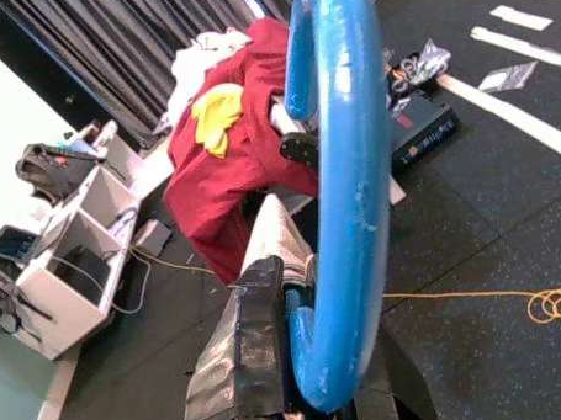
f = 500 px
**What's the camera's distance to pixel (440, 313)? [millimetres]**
It's about 1046 millimetres away.

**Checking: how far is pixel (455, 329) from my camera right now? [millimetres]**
Depth: 996 millimetres.

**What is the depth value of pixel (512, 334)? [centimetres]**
That's 91.7 centimetres.

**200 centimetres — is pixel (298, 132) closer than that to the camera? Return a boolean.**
true

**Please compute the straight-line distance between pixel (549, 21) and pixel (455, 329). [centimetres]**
About 101.2 centimetres apart.

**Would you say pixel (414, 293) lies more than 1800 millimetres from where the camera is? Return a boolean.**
false

